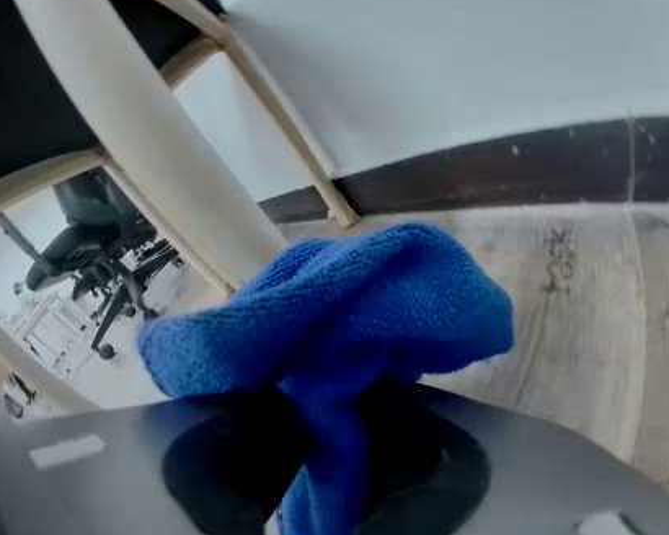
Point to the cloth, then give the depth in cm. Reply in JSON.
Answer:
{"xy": [336, 309], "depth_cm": 7.4}

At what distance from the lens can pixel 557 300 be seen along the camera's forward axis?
0.155 meters

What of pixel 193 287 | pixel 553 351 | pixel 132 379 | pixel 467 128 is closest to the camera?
pixel 553 351

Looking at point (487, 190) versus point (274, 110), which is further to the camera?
point (274, 110)

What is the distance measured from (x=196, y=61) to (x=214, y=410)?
442mm

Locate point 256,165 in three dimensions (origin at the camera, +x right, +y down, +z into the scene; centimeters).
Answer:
(-18.1, -23.6, 53.5)

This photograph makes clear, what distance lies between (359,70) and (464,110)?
0.127 m

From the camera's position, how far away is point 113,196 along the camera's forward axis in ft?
2.167

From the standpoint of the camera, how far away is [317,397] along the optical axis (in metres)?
0.076

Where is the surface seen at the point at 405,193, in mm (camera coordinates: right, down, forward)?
(100, -104, 333)

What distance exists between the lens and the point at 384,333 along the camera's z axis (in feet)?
0.243

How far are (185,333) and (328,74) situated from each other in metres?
0.332

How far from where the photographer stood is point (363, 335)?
7.4 cm

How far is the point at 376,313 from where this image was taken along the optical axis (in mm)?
74

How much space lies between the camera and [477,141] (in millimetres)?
221

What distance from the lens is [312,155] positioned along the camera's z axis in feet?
1.230

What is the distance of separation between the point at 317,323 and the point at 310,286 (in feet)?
0.039

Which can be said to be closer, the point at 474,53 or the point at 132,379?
the point at 474,53
